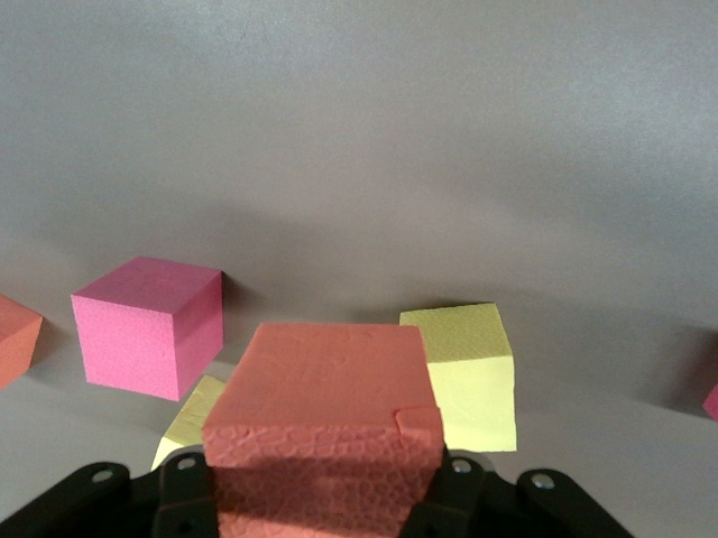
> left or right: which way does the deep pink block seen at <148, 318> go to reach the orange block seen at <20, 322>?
left
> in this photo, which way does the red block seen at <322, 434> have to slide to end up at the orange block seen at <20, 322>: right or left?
left
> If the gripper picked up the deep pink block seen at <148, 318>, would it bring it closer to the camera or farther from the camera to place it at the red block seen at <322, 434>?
closer
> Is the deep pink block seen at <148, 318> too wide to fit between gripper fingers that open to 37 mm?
Yes.
